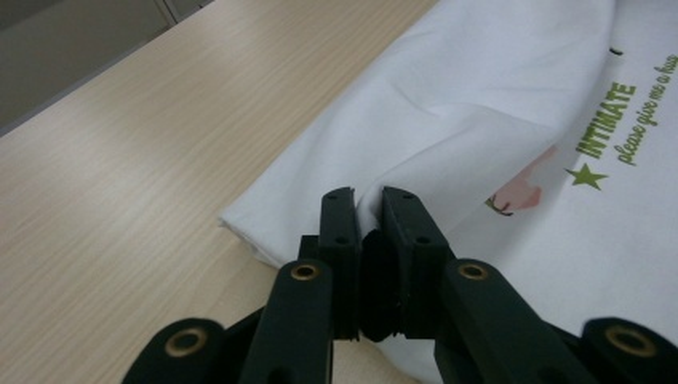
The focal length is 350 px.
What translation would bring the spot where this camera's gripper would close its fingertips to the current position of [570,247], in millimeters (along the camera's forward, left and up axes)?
(20, -80, -14)

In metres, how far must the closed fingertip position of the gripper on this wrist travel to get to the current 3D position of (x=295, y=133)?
0.14

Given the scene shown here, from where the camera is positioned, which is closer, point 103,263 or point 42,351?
point 42,351

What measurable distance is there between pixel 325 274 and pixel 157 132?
0.26 meters

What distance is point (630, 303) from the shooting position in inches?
4.42

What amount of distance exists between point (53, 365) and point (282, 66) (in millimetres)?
250

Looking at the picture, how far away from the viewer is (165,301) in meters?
0.18

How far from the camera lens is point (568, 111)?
15.4cm

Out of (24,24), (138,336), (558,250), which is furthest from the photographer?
(24,24)

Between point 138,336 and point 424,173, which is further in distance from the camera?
point 138,336

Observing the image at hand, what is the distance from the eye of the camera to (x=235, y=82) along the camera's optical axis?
0.985 ft

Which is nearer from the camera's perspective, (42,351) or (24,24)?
(42,351)

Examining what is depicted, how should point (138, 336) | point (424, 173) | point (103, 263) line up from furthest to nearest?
point (103, 263), point (138, 336), point (424, 173)

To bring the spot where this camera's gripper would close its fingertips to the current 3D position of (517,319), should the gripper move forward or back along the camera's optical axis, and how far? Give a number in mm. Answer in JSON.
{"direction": "back", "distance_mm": 59}

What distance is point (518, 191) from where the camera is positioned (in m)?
0.15

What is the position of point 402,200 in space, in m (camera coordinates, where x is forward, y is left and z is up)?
(0.094, -0.017, -0.002)

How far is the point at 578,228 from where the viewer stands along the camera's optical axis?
14.0 centimetres

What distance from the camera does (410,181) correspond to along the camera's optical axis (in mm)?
109

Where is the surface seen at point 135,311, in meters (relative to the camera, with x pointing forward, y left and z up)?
(0.178, 0.106, -0.062)

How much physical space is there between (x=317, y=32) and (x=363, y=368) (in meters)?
0.29

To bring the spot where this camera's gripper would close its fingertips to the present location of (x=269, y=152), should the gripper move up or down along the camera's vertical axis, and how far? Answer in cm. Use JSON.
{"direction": "up", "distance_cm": 3.3}

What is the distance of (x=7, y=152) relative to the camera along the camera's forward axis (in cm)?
32.0

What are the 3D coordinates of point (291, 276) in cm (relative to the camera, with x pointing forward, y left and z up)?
(6.9, 0.9, -1.7)

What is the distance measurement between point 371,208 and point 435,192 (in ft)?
0.08

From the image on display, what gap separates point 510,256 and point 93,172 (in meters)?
0.29

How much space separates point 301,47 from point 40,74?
1.46 meters

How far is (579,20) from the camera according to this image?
0.19 metres
